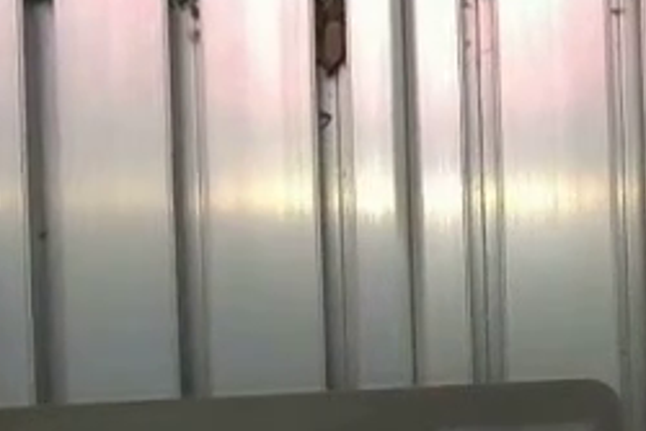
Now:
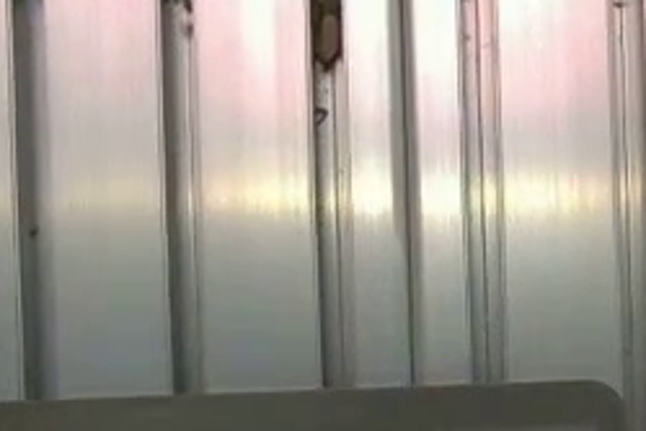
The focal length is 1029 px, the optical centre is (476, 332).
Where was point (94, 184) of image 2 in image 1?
[102, 188]
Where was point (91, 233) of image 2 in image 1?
[100, 236]
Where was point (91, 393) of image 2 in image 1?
[100, 397]
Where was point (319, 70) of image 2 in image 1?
[323, 76]
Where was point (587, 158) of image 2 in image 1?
[586, 161]
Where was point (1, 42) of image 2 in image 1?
[11, 48]
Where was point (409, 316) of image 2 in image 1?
[412, 317]
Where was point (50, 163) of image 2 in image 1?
[59, 169]
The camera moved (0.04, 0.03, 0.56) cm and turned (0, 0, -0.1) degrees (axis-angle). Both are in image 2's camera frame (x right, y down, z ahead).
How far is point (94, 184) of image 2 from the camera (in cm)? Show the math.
In image 1: (102, 188)
Lens distortion: small
Without the rotation = (102, 188) rotated by (0, 0, 0.1) degrees = (102, 187)
Disparity in x = 102 - 94 = 8 px, too small to triangulate
Depth: about 27.3 cm
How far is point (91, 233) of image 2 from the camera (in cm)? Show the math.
In image 1: (100, 236)
Lens distortion: small
Without the rotation = (100, 236) rotated by (0, 0, 0.1) degrees = (100, 235)
Disparity in x = 100 - 91 = 9 px, too small to triangulate
Depth: about 27.3 cm
